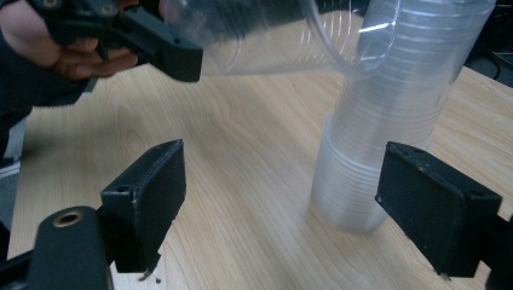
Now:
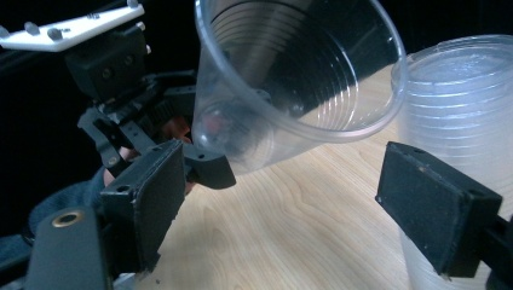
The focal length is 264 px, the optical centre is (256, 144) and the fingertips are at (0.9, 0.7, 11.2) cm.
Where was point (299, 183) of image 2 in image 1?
[229, 100]
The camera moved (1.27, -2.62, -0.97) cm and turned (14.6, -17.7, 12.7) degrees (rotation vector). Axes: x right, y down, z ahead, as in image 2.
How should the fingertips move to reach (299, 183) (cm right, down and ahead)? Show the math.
In image 1: (229, 100)
Lens distortion: small
Corrected for the turn = (229, 100) rotated by (-14.6, 17.7, -12.7) degrees = (310, 165)
Parallax in y = 165 - 183 = -18 px
Pixels from centre = 165 - 144 = 21 px
Depth = (focal length * move down - pixels from centre * move ahead) / parallax = (264 * (-2.62) - 21 * (-0.97)) / (-18) = (-691.68 - (-20.37)) / (-18) = -671.31 / (-18) = 37.3 cm
Right of the camera = (x - centre x) * depth / focal length = (299 - 256) * 37.3 / 264 = 6.1 cm
Down from the camera = (y - centre y) * depth / focal length = (183 - 144) * 37.3 / 264 = 5.5 cm
From the fingertips = (right, down, depth) - fingertips = (6.1, 5.5, 37.3) - (0.9, 0.7, 11.2) = (5.2, 4.8, 26.1) cm
If I closed now, would that point be between the fingertips? no
